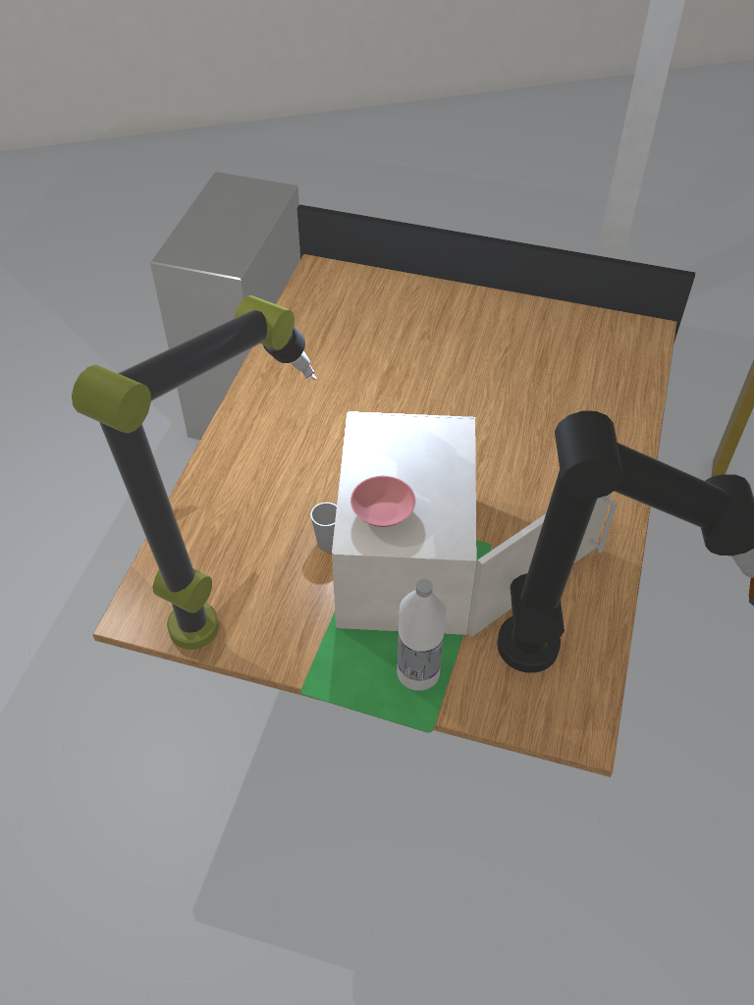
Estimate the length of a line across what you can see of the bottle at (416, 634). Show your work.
Real size ≈ 8.5 cm
Opposite edges: (398, 633), (443, 636)
Size in pixels = √((443 - 398)² + (636 - 633)²) = 45 px
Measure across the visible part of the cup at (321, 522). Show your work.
Real size ≈ 10.6 cm
Opposite edges: (319, 548), (324, 502)
Size in pixels = √((324 - 319)² + (548 - 502)²) = 46 px
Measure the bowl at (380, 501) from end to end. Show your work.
Real size ≈ 12.6 cm
Opposite edges: (350, 501), (414, 501)
Size in pixels = 414 - 350 = 64 px
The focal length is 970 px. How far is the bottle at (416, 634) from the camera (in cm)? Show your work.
Distance = focal length · real size / size in pixels = 970 · 8.5 / 45 = 183.2 cm
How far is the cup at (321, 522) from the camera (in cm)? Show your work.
Distance = focal length · real size / size in pixels = 970 · 10.6 / 46 = 223.5 cm
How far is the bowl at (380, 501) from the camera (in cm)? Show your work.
Distance = focal length · real size / size in pixels = 970 · 12.6 / 64 = 191.0 cm
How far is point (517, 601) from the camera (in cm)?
190.6
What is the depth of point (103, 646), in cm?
277.4
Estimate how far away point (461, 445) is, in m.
2.04
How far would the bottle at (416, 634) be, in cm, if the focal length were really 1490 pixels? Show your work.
Distance = focal length · real size / size in pixels = 1490 · 8.5 / 45 = 281.4 cm
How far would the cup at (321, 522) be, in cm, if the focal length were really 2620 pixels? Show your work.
Distance = focal length · real size / size in pixels = 2620 · 10.6 / 46 = 603.7 cm
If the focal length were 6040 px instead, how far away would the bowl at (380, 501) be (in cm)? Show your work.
Distance = focal length · real size / size in pixels = 6040 · 12.6 / 64 = 1189.1 cm
